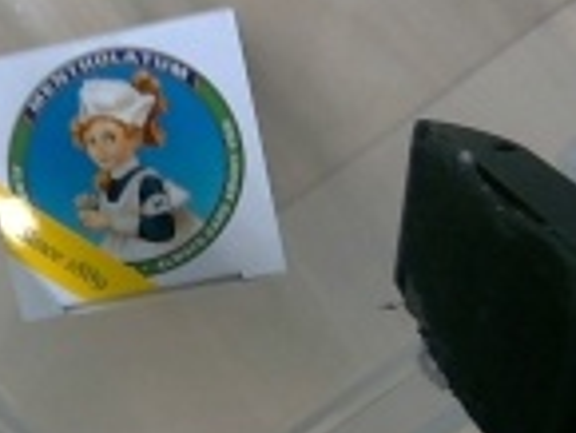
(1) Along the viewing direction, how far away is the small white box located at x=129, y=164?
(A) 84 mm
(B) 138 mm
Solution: (B) 138 mm
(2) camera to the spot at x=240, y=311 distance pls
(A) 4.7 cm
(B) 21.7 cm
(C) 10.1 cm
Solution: (B) 21.7 cm
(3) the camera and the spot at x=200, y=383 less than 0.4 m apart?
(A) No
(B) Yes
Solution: (B) Yes
